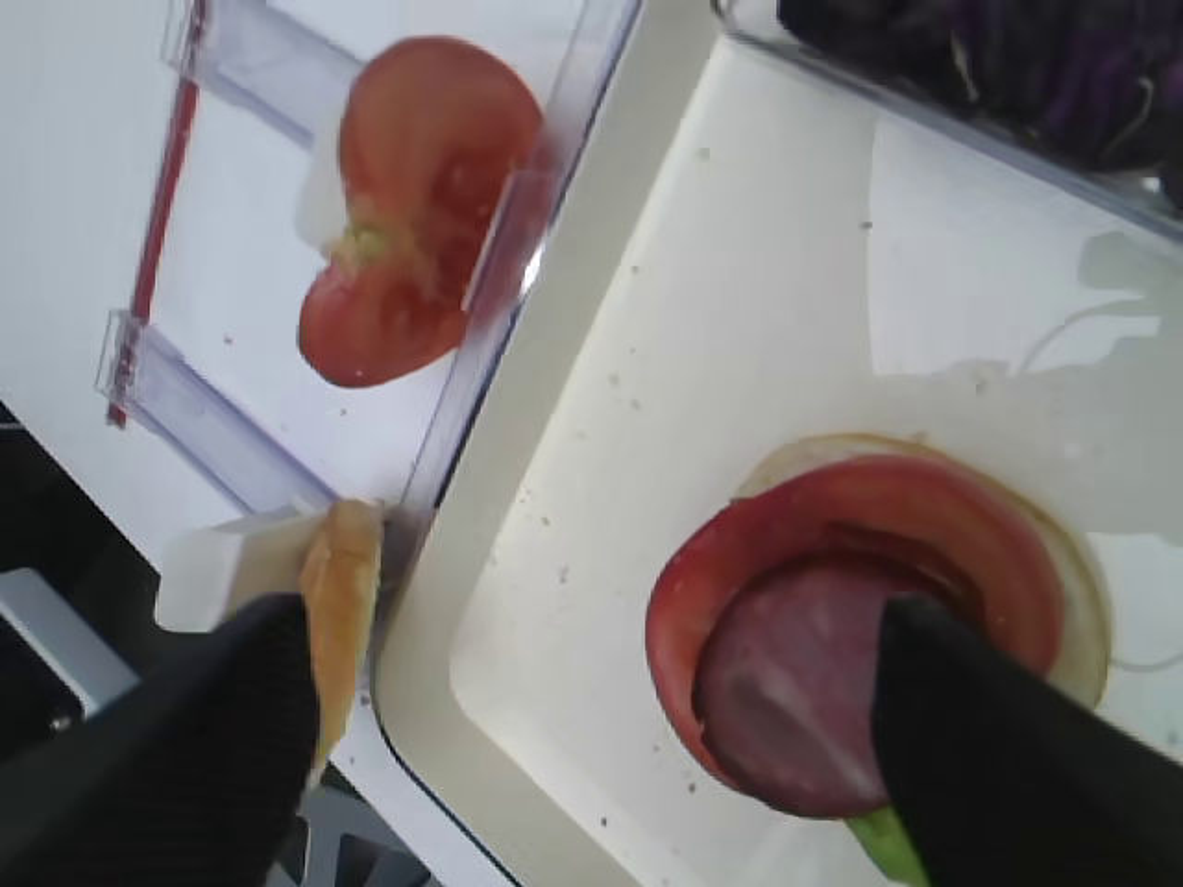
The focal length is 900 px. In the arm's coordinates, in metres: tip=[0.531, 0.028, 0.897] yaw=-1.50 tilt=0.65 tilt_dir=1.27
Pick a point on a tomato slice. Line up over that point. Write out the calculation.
Tomato slice: pixel (440, 121)
Going straight down, the gripper lands at: (840, 519)
Error right in the picture ≈ -0.094 m
Error up in the picture ≈ 0.087 m
Picture right, in the arm's axes = (cos(yaw), sin(yaw)) = (cos(-1.50), sin(-1.50)) = (0.071, -0.997)
Picture up, in the arm's axes = (-sin(yaw), cos(yaw)) = (0.997, 0.071)
Move = error right * picture right + error up * picture up = -0.094 * (0.071, -0.997) + 0.087 * (0.997, 0.071) = (0.080, 0.100) m
Target = tip + move = (0.531, 0.028) + (0.080, 0.100) = (0.611, 0.128) m
Distance to move = sqrt(0.080^2 + 0.100^2) = 0.128 m
Lined up before moving (within 0.02 m)? 0.128 >= 0.02, so no
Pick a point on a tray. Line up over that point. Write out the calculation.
Tray: pixel (803, 287)
Going straight down, the gripper lands at: (840, 519)
Error right in the picture ≈ -0.021 m
Error up in the picture ≈ 0.049 m
Picture right, in the arm's axes = (cos(yaw), sin(yaw)) = (cos(-1.50), sin(-1.50)) = (0.071, -0.997)
Picture up, in the arm's axes = (-sin(yaw), cos(yaw)) = (0.997, 0.071)
Move = error right * picture right + error up * picture up = -0.021 * (0.071, -0.997) + 0.049 * (0.997, 0.071) = (0.047, 0.024) m
Target = tip + move = (0.531, 0.028) + (0.047, 0.024) = (0.578, 0.052) m
Distance to move = sqrt(0.047^2 + 0.024^2) = 0.053 m
Lined up before moving (within 0.02 m)? 0.053 >= 0.02, so no
